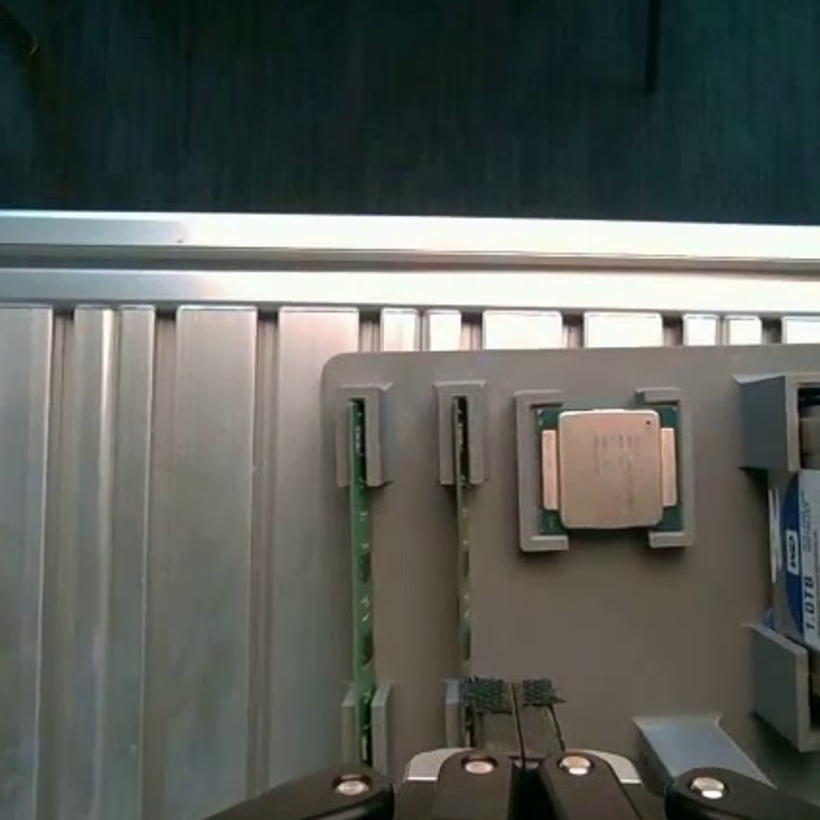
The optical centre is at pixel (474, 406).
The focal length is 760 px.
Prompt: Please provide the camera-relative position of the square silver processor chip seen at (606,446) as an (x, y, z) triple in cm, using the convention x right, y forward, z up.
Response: (4.8, 27.7, -1.5)

